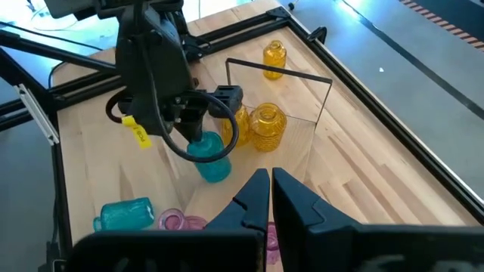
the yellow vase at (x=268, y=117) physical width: 6.5 centimeters
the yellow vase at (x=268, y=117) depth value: 44.5 centimeters
